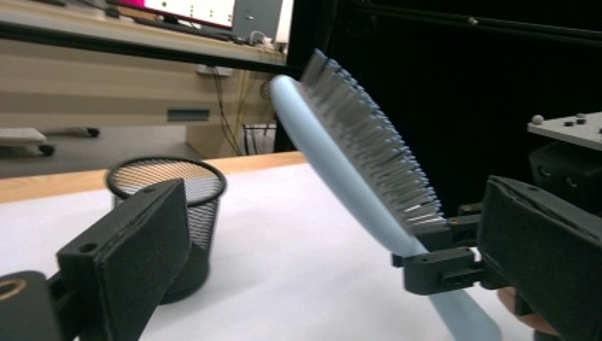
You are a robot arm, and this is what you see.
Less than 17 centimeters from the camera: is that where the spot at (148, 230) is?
yes

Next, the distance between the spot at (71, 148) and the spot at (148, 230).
201.4 centimeters

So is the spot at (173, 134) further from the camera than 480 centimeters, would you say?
no

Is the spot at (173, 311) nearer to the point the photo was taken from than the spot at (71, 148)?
yes

